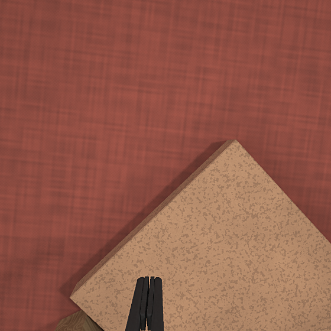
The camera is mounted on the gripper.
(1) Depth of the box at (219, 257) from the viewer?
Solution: 0.221 meters.
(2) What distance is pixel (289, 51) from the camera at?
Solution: 0.240 meters.
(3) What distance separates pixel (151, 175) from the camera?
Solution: 0.239 meters.
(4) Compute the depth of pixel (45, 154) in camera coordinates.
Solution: 0.232 meters.
